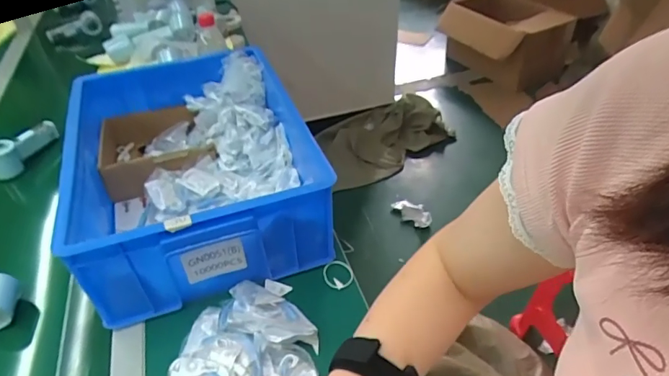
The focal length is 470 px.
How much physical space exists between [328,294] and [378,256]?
99.3 cm

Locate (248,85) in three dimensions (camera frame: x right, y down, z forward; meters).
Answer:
(-0.154, -0.183, 0.834)

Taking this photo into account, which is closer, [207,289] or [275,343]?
[275,343]

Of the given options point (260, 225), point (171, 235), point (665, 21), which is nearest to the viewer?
point (171, 235)

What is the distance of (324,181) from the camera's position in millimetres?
593

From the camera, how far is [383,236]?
1.718 m

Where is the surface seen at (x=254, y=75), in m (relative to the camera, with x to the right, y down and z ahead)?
(-0.143, -0.200, 0.832)

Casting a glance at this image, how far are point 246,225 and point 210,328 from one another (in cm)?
14.0

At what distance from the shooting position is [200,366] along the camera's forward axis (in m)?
0.533

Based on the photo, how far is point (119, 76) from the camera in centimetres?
85.6

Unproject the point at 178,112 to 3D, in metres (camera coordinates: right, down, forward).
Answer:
(-0.303, -0.148, 0.908)

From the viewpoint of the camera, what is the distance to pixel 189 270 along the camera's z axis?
62.1cm

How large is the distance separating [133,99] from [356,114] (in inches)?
56.29

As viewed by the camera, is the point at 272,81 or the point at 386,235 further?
the point at 386,235

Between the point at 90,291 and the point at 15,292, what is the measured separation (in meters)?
0.161

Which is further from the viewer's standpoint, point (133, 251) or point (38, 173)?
point (38, 173)

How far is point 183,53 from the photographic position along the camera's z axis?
0.981m

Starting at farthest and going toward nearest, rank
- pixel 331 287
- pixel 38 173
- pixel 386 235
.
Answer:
pixel 386 235 > pixel 38 173 > pixel 331 287

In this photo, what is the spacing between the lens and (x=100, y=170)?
761mm

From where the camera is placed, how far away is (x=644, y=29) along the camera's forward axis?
80.29 inches

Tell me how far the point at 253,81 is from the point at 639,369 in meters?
0.751

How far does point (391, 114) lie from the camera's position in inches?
85.74

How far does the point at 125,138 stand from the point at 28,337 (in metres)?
0.392
